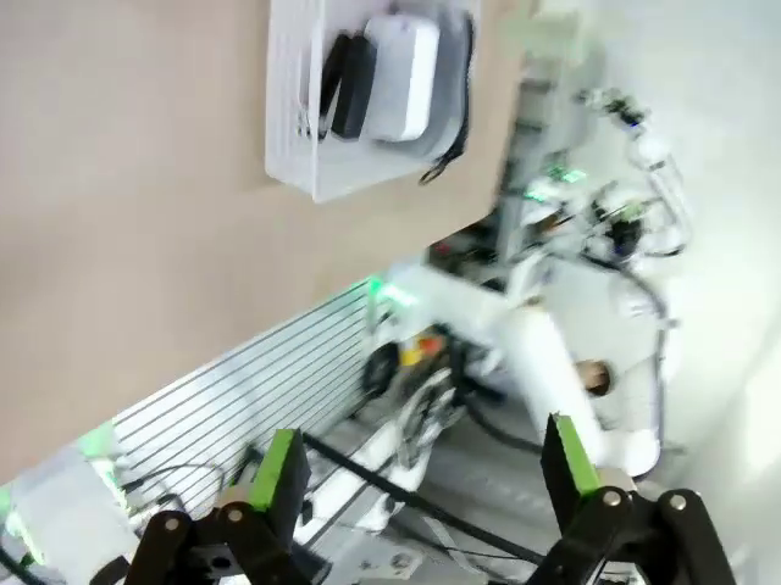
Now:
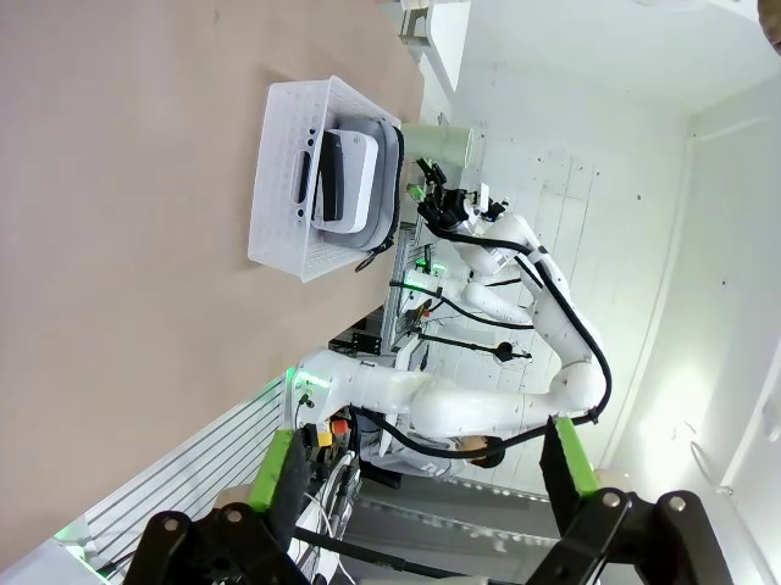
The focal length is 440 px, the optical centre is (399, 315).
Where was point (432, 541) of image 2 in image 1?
[531, 464]
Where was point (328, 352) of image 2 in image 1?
[419, 268]
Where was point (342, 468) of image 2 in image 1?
[428, 389]
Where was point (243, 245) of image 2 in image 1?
[260, 158]
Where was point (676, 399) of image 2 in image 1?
out of view
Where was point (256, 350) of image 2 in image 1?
[292, 271]
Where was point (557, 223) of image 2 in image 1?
[695, 145]
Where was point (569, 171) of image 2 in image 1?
[709, 90]
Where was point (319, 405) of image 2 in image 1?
[403, 323]
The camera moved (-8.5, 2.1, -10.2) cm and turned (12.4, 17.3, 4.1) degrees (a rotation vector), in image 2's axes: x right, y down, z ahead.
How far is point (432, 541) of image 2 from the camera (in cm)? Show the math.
In image 1: (531, 464)
Lens distortion: too large to triangulate
Estimated depth: about 344.4 cm
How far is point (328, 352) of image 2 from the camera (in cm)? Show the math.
In image 1: (419, 268)
Lens distortion: small
With the camera's turn undone = (419, 268) rotated by (-12.4, -17.3, -4.1) degrees = (283, 368)
Shift in x = 283 - 328 = -45 px
Pixels from centre = 283 - 399 = -116 px
Depth = (focal length * move right - pixels from centre * move ahead) / shift = (440 * (-8.5) - (-116) * (-10.2)) / (-45) = (-3740 - 1183.2) / (-45) = -4923.2 / (-45) = 109.4 cm
